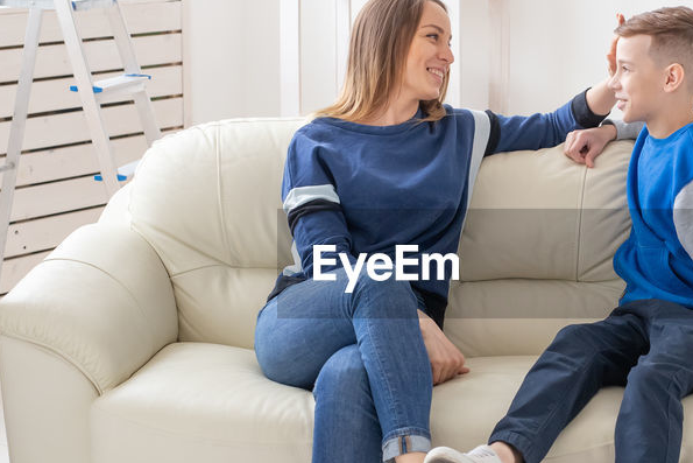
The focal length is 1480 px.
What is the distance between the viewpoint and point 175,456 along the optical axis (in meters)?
2.30

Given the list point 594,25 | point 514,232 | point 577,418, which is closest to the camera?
point 577,418

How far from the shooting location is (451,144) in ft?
8.54

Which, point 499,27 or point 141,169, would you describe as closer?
point 141,169

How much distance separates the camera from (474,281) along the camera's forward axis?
8.86 feet

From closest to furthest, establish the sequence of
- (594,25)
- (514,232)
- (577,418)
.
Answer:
(577,418)
(514,232)
(594,25)

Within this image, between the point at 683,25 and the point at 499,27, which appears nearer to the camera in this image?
the point at 683,25

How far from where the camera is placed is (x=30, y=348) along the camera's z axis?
236 cm

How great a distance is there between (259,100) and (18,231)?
3.34 ft

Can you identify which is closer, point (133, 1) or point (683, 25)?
point (683, 25)

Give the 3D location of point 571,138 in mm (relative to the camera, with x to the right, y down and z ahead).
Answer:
(413, -172, 2705)

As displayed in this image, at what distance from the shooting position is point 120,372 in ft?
7.94

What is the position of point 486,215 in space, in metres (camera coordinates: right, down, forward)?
(0.25, -0.03, 2.68)

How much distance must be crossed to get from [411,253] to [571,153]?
1.23 feet

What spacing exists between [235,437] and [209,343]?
46 cm

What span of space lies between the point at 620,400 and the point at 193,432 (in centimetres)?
66

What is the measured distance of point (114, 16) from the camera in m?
3.76

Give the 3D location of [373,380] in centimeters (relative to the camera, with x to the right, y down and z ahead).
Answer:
(4, 22, 222)

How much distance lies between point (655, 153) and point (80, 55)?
61.7 inches

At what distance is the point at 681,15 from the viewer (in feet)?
8.13

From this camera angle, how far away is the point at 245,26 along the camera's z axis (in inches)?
188

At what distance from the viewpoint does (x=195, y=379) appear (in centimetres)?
240

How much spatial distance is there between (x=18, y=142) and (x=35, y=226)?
47 centimetres
